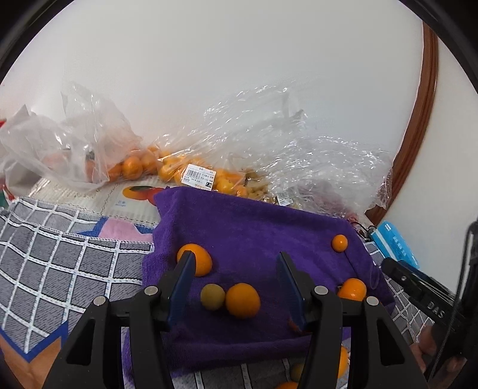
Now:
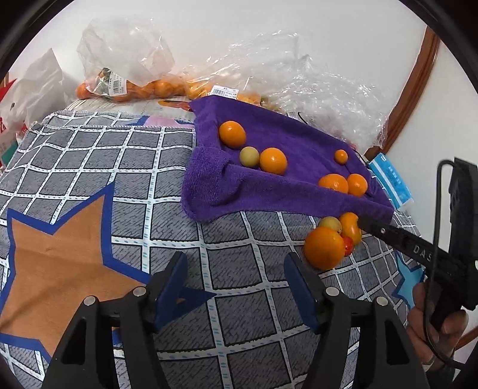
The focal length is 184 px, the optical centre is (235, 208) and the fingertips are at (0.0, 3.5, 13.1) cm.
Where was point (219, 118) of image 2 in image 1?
[182, 229]
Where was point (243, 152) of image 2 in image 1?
[205, 292]
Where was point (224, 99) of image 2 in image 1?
[194, 192]
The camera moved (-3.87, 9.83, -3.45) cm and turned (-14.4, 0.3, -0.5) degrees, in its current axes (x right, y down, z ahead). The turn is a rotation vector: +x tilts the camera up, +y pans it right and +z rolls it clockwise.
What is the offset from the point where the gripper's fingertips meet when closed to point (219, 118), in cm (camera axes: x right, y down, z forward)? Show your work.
In image 1: (182, 229)
Lens distortion: too large to triangulate
Depth ≈ 23.7 cm
Right of the camera ≈ -2.3 cm
Down from the camera ≈ -12.6 cm
Offset = (right, down, depth) − fingertips = (-2.3, -12.6, 23.7) − (0.0, 3.5, 13.1) = (-2.3, -16.1, 10.6) cm
If I closed now, would that point be between the fingertips? no
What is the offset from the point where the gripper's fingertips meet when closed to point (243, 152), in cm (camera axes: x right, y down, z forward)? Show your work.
In image 1: (205, 292)
Lens distortion: too large to triangulate
Depth ≈ 19.7 cm
Right of the camera = (x − centre x) × depth ÷ focal length = (243 − 235) × 19.7 ÷ 184 = 0.9 cm
Down from the camera = (y − centre y) × depth ÷ focal length = (152 − 208) × 19.7 ÷ 184 = -6.0 cm
Offset = (right, down, depth) − fingertips = (0.9, -6.0, 19.7) − (0.0, 3.5, 13.1) = (0.9, -9.5, 6.6) cm
If I closed now, would that point be between the fingertips? no
